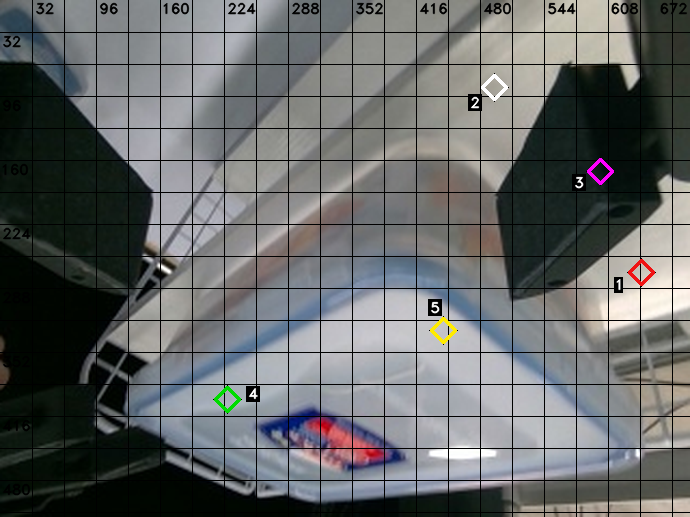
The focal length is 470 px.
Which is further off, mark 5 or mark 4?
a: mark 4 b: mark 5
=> a: mark 4
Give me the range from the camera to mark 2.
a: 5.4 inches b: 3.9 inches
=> a: 5.4 inches
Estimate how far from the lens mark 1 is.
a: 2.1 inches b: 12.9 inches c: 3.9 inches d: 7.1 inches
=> d: 7.1 inches
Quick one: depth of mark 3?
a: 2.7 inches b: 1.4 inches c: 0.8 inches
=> a: 2.7 inches
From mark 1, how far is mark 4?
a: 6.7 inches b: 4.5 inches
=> a: 6.7 inches
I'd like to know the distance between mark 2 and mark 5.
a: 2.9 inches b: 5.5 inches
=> a: 2.9 inches
